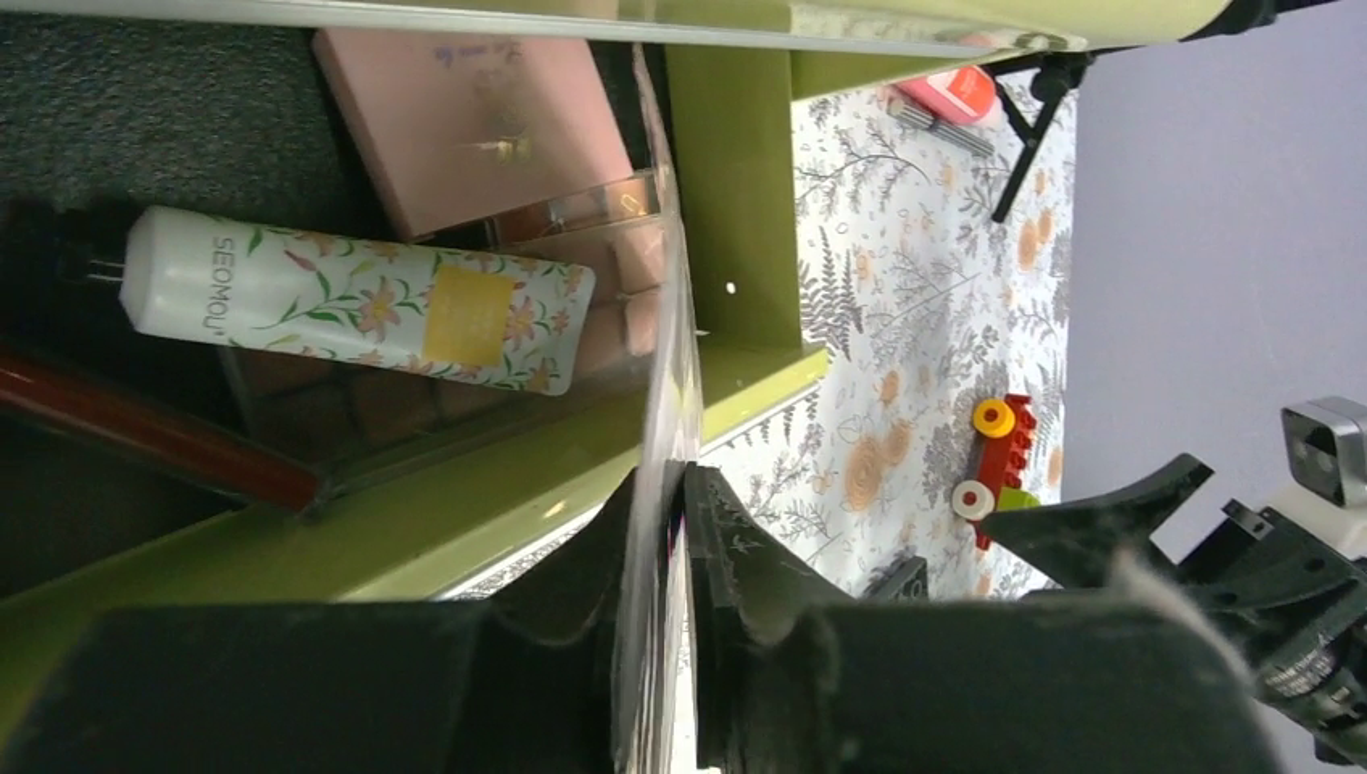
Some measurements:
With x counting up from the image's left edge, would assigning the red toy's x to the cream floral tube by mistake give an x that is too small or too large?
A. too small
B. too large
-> B
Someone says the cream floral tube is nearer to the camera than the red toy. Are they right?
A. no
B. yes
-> B
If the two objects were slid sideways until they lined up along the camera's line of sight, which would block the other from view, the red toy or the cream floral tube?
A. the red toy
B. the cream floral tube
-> B
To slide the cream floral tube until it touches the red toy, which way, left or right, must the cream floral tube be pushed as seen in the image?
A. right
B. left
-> A
